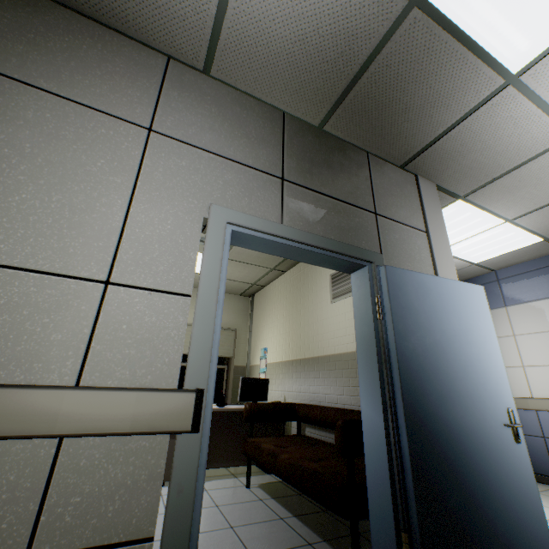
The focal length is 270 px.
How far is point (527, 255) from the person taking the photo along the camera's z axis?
4473 mm

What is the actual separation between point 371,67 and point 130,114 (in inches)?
65.5

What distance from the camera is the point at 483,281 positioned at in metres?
5.23

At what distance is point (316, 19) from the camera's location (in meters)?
1.70

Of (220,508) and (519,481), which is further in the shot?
(220,508)

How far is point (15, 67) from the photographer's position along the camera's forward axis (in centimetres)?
145

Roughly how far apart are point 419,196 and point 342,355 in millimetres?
2058

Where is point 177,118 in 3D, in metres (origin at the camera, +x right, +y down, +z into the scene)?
(-0.63, -1.02, 1.80)

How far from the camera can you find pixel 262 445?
10.2 ft

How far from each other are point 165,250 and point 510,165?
3.33 meters

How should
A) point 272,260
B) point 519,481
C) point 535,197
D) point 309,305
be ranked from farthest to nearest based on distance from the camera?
point 272,260, point 309,305, point 535,197, point 519,481

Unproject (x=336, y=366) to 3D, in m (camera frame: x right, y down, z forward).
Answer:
(0.81, 1.20, 3.56)

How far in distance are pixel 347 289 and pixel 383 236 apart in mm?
1393

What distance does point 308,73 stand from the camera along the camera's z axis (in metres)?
2.00

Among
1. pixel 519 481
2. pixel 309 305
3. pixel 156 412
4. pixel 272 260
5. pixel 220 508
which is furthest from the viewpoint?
pixel 272 260

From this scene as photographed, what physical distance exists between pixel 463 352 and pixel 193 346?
1958 millimetres

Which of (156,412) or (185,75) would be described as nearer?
(156,412)

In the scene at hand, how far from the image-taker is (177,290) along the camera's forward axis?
1.44 m

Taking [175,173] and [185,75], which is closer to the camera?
[175,173]

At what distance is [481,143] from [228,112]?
7.50 feet

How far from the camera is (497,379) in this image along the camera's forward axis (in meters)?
2.09

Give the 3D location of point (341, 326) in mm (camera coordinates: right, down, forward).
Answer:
(889, 685, 3625)

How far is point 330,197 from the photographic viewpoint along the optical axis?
2.21 meters
